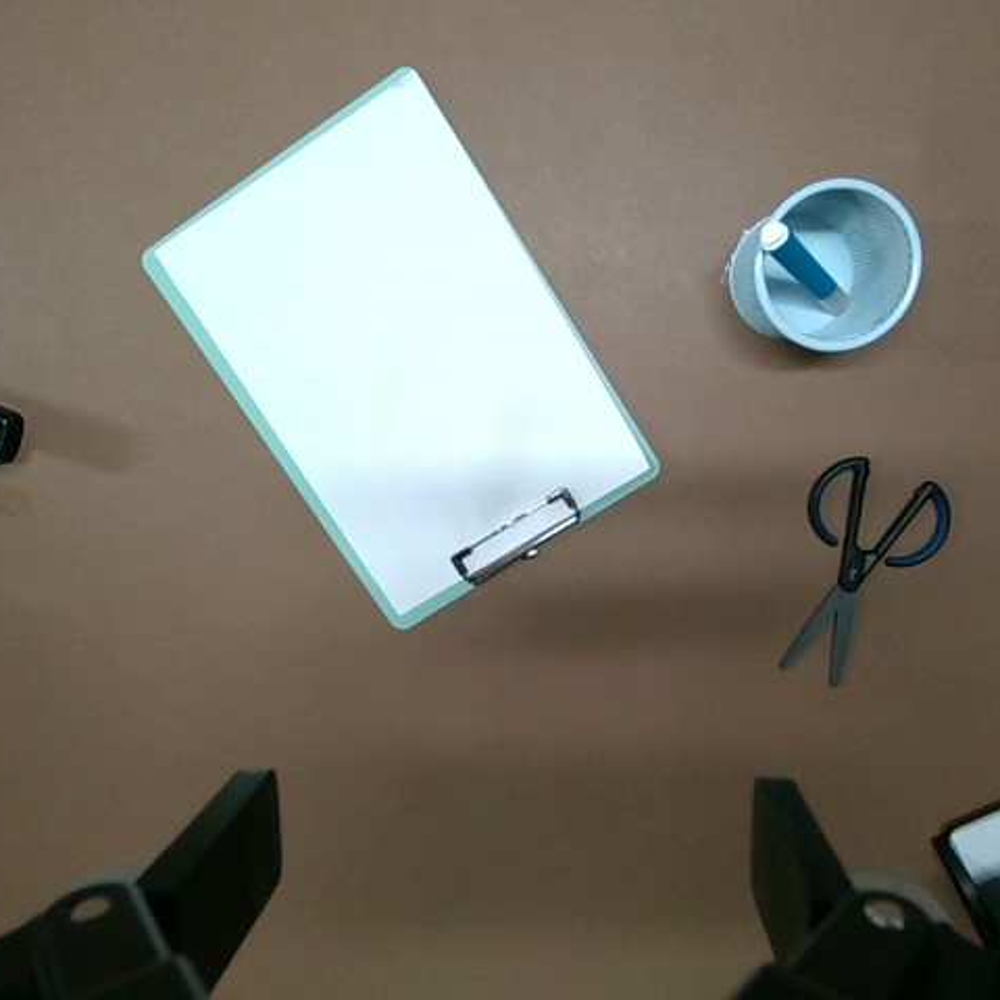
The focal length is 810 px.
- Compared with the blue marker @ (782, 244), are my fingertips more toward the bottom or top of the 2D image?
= bottom
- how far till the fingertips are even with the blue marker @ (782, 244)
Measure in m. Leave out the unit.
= 0.275
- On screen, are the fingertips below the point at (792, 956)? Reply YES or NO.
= NO
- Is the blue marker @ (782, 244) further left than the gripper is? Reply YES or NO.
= NO
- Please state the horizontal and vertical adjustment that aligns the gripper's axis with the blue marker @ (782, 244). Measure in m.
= 0.121 right, 0.164 up
